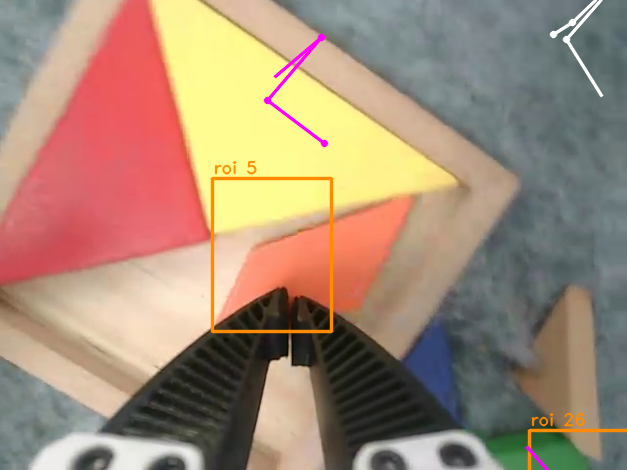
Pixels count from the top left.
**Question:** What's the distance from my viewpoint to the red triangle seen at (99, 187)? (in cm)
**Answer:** 12.3 cm

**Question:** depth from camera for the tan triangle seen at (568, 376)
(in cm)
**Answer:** 11.9 cm

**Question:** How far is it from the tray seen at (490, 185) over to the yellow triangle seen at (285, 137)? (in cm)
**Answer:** 5.8 cm

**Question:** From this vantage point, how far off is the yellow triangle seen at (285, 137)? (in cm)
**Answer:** 12.1 cm

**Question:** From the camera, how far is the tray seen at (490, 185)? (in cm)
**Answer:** 12.1 cm

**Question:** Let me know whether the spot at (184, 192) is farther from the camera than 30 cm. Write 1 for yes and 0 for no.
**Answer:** 0

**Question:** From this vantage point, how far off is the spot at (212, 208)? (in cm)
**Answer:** 12.4 cm

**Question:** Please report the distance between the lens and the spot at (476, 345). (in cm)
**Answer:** 13.2 cm

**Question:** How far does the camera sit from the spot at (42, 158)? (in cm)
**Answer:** 12.1 cm

